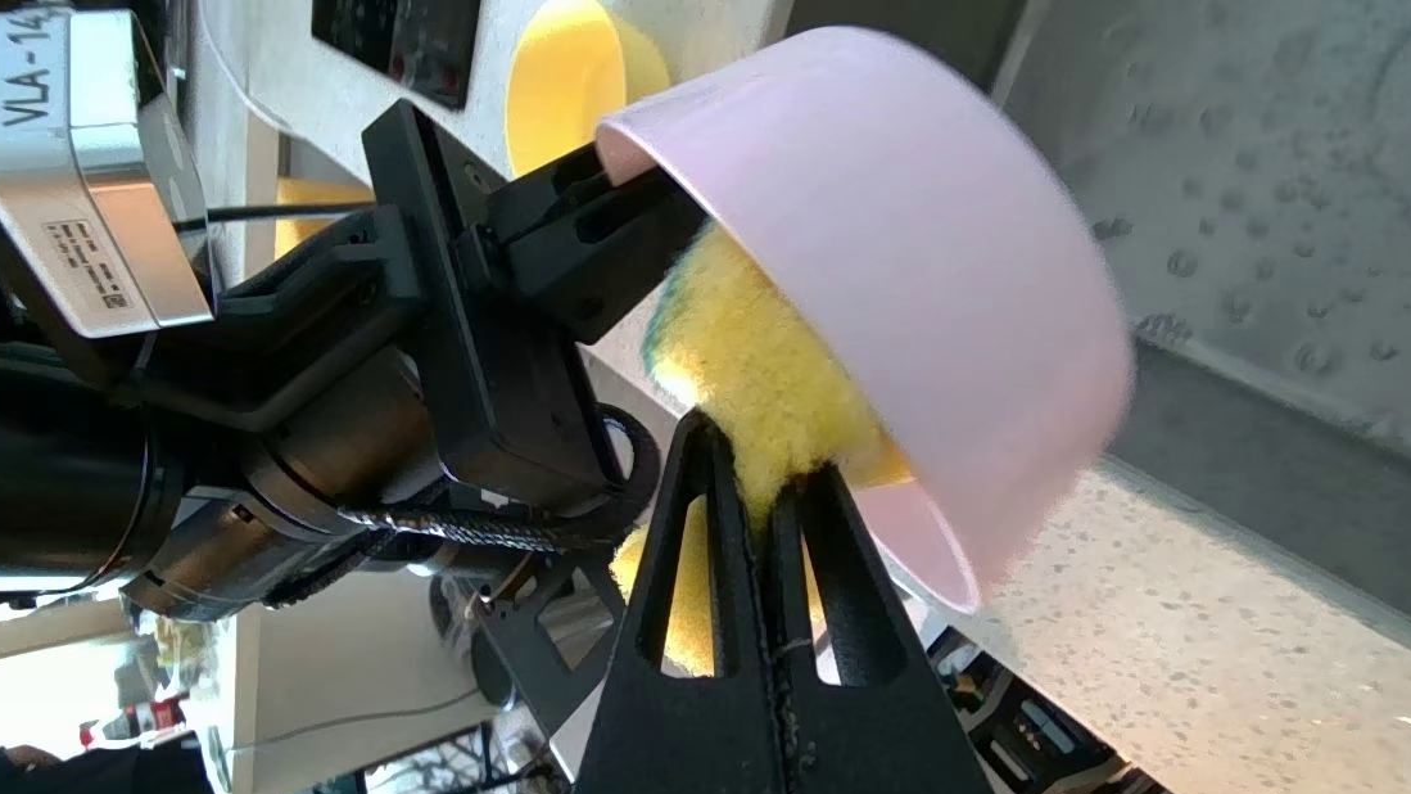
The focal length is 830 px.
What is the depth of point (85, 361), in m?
0.158
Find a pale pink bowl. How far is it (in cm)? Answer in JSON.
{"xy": [837, 145], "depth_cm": 12.8}
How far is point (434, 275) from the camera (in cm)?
18.1
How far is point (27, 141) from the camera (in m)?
0.122
